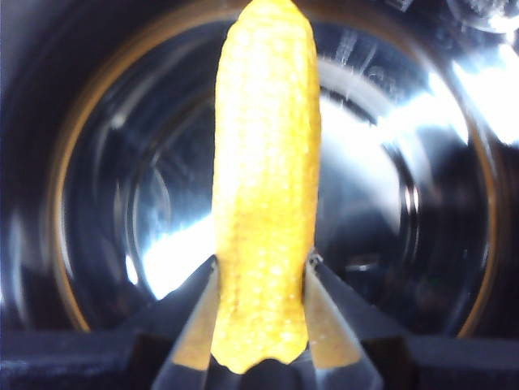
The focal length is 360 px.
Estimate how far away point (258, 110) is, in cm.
11.0
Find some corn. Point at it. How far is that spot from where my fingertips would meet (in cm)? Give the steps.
Where the fingertips would meet: at (268, 281), depth ≈ 12.3 cm
Corn: at (268, 140), depth ≈ 11.0 cm
Forward = object depth - fingertip depth = 11.0 - 12.3 = -1.3 cm
Right of the fingertips ≈ 0.0 cm
Down from the fingertips ≈ -4.6 cm
Distance = sqrt(forward^2 + right^2 + down^2) = sqrt((-1.3)^2 + 0.0^2 + (-4.6)^2) = 4.8 cm
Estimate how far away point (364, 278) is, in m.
0.201
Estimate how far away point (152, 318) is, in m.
0.086
